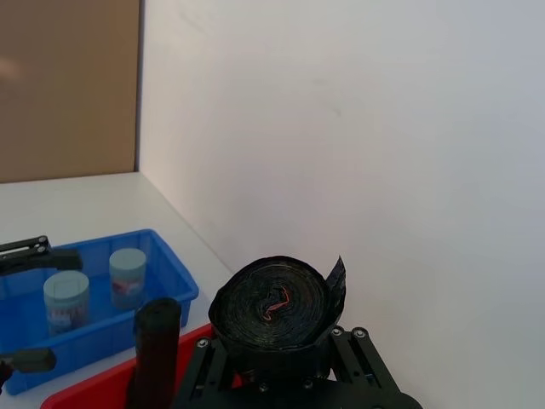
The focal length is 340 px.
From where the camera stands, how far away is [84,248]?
0.515m

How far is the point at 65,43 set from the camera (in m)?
0.678

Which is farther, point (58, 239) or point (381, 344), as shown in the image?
point (58, 239)

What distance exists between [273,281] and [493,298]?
0.272m

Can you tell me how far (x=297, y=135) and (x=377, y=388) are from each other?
373 mm

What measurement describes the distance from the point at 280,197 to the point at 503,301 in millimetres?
297

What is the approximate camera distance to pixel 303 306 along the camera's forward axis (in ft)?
0.403

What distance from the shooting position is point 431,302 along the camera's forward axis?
0.350 metres

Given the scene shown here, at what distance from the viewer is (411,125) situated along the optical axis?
332 mm

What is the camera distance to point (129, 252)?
1.627ft

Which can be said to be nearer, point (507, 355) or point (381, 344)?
point (507, 355)

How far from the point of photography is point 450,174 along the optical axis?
1.023 ft

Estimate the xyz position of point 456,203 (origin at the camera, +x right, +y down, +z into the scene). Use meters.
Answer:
(0.174, -0.002, 0.313)

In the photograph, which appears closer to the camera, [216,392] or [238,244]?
[216,392]

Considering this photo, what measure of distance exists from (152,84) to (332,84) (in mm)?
523

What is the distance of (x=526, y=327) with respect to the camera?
287 mm

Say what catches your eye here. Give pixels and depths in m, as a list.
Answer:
- brown panel [68,86]: 0.716 m

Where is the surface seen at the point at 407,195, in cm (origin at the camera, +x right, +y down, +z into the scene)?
(14.3, -1.0, 34.9)
